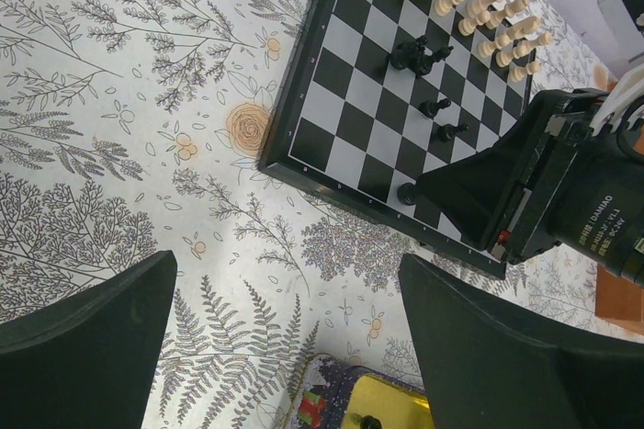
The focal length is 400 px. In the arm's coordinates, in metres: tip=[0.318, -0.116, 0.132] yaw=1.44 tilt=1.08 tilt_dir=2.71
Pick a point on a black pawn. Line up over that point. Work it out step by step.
Black pawn: pixel (429, 107)
Spot straight below the gripper: (195, 262)
Gap right in the picture ~ 0.198 m
Gap up in the picture ~ 0.139 m
Picture right, in the arm's axes = (cos(yaw), sin(yaw)) = (cos(1.44), sin(1.44)) = (0.130, 0.991)
Picture up, in the arm's axes = (-sin(yaw), cos(yaw)) = (-0.991, 0.130)
Move = gap right * picture right + gap up * picture up = 0.198 * (0.130, 0.991) + 0.139 * (-0.991, 0.130) = (-0.112, 0.214) m
New position = tip + move = (0.318, -0.116) + (-0.112, 0.214) = (0.206, 0.098) m
Length of the move = sqrt((-0.112)**2 + 0.214**2) = 0.242 m
Already lined up (within 0.02 m)? 0.242 >= 0.02, so no
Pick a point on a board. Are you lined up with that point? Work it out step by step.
Board: pixel (354, 146)
Spot straight below the gripper: (195, 262)
Gap right in the picture ~ 0.118 m
Gap up in the picture ~ 0.092 m
Picture right, in the arm's axes = (cos(yaw), sin(yaw)) = (cos(1.44), sin(1.44)) = (0.130, 0.991)
Picture up, in the arm's axes = (-sin(yaw), cos(yaw)) = (-0.991, 0.130)
Move = gap right * picture right + gap up * picture up = 0.118 * (0.130, 0.991) + 0.092 * (-0.991, 0.130) = (-0.076, 0.129) m
New position = tip + move = (0.318, -0.116) + (-0.076, 0.129) = (0.242, 0.013) m
Length of the move = sqrt((-0.076)**2 + 0.129**2) = 0.150 m
Lined up (within 0.02 m)? 0.150 >= 0.02, so no
